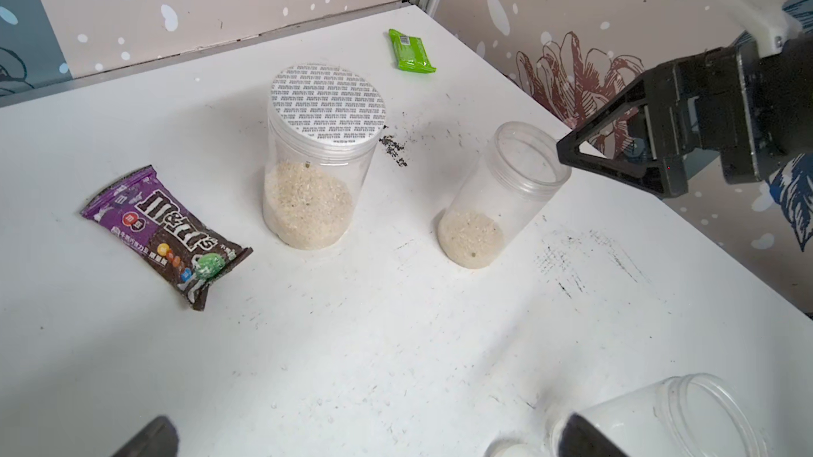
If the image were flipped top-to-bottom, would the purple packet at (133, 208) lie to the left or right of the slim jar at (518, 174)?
left
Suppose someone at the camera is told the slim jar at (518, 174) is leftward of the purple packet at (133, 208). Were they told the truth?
no
